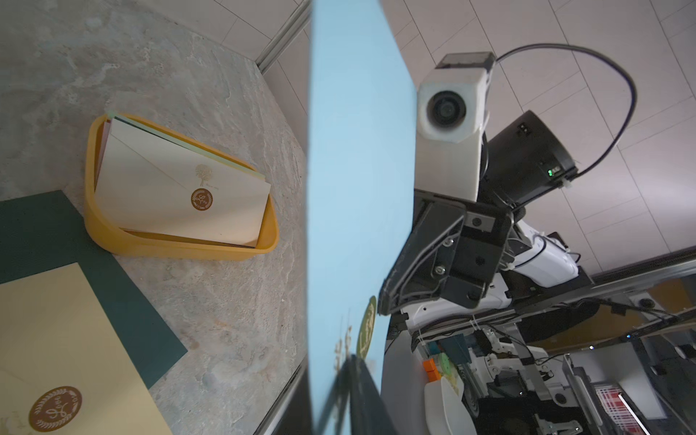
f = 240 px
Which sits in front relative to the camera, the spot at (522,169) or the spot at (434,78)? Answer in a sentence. The spot at (434,78) is nearer.
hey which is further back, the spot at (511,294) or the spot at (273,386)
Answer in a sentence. That's the spot at (511,294).
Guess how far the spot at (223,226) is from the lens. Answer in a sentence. The spot at (223,226) sits about 37.5 centimeters away.
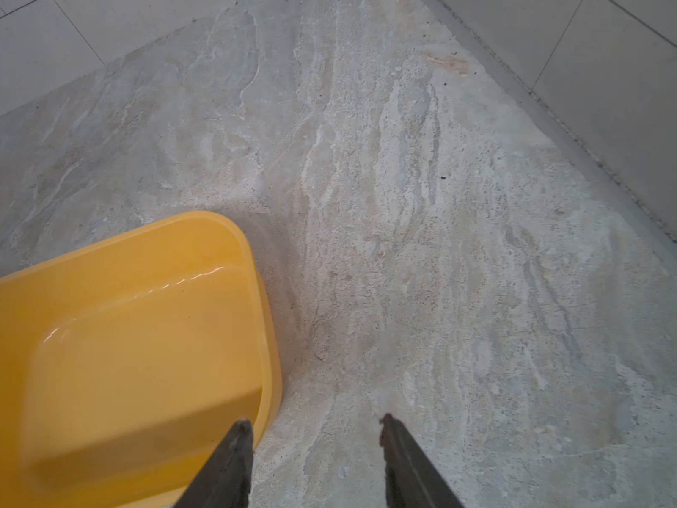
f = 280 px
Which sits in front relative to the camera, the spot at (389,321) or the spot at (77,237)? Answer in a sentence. The spot at (389,321) is nearer.
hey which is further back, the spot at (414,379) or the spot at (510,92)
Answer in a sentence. That's the spot at (510,92).
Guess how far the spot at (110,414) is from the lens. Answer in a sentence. The spot at (110,414) sits about 21.0 centimeters away.
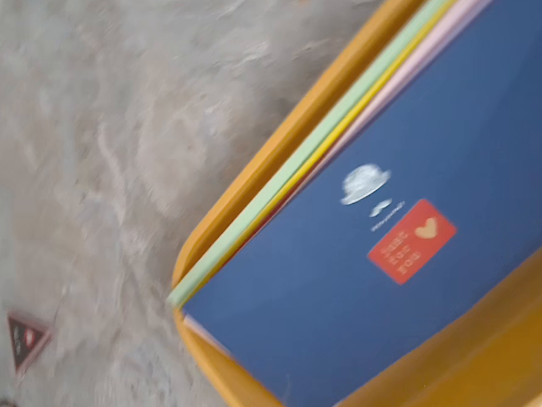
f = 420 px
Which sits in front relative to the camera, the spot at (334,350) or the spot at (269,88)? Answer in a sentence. The spot at (334,350) is nearer.
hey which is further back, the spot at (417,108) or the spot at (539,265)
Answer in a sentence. That's the spot at (539,265).
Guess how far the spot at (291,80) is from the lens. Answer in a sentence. The spot at (291,80) sits about 30.7 centimeters away.
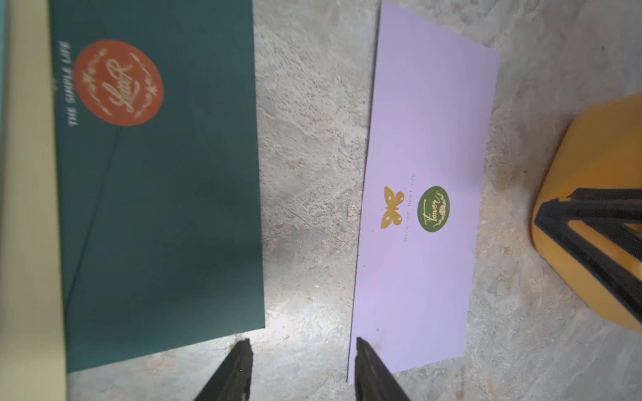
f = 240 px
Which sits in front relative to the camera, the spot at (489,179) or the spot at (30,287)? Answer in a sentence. The spot at (30,287) is nearer.
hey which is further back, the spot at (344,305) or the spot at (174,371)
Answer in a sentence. That's the spot at (344,305).
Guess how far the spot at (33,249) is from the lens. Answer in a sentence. The spot at (33,249) sits about 8.4 centimeters away.
